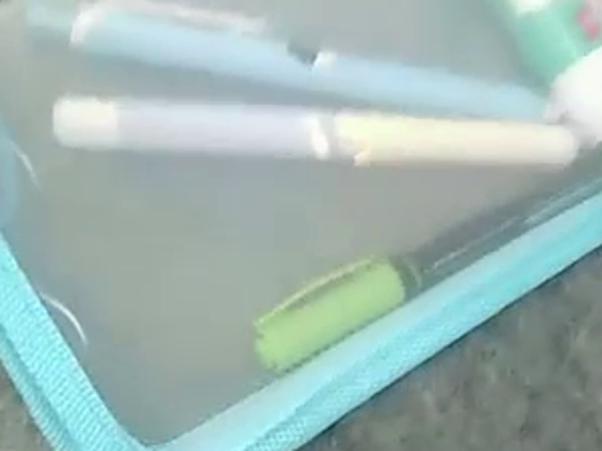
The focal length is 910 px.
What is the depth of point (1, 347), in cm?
22.0
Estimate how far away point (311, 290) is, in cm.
24.3
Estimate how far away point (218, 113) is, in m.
0.25
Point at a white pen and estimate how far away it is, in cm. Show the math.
Pixel: (87, 121)
Endpoints: (52, 120), (581, 148)
Size in pixels = √((581 - 52)² + (148 - 120)²) = 530 px
Actual size ≈ 14.9 cm
Depth = focal length · actual size / size in pixels = 910 · 14.9 / 530 = 25.6 cm
